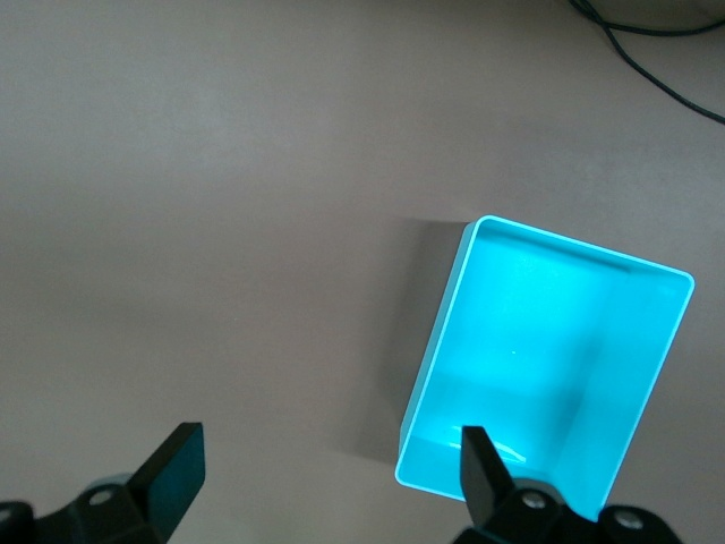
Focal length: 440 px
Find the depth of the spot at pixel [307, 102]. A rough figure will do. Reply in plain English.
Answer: The camera is separated from the spot at pixel [307, 102] by 0.54 metres.
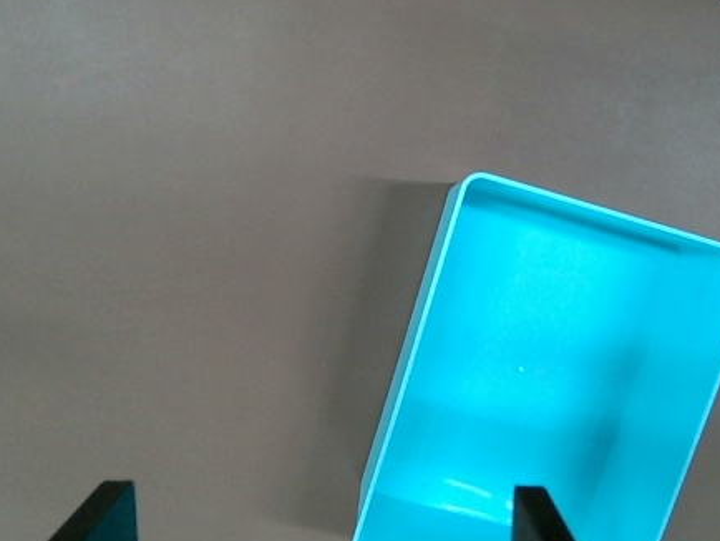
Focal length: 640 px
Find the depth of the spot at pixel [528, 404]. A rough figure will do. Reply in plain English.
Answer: The camera is separated from the spot at pixel [528, 404] by 0.60 metres.
